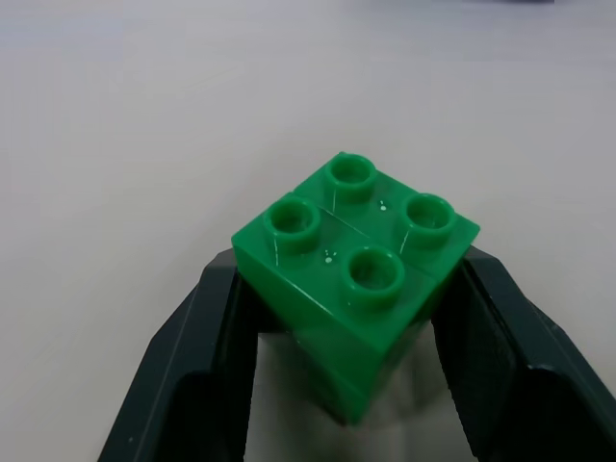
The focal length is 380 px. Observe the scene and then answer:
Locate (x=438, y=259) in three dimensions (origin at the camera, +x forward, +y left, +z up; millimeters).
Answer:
(70, -24, -5)

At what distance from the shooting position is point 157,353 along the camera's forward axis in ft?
0.200

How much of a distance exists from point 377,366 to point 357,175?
41mm

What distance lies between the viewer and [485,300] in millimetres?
68

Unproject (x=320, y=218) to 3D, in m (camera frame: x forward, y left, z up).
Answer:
(0.070, -0.002, 0.003)

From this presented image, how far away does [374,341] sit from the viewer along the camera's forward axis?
0.200 feet

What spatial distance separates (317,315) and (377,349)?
0.040 feet

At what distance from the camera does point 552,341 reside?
6.0 cm

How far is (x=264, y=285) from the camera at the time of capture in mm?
73

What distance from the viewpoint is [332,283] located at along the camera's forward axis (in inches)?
2.63

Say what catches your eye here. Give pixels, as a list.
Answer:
- green cube (355, 280)

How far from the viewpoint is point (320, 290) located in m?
0.066

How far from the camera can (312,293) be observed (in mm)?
65
